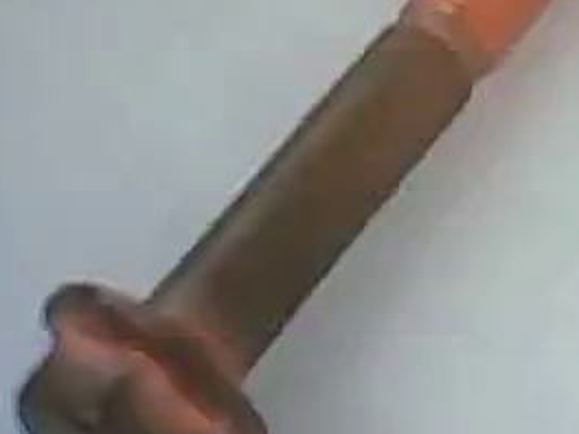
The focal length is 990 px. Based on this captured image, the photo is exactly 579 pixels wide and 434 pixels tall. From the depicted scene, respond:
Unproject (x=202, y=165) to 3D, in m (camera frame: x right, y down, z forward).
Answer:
(-0.018, -0.010, 0.203)

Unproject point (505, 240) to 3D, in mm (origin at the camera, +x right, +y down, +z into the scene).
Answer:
(45, 5, 208)

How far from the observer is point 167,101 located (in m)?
0.195

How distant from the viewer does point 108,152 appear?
0.659 feet

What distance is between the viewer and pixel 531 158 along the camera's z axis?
201 mm

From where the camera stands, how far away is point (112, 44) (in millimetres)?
188

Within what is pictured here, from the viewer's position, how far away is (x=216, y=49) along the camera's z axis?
0.622ft

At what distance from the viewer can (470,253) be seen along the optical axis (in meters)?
0.209

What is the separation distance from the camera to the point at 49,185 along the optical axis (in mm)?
204

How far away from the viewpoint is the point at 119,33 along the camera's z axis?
187 mm
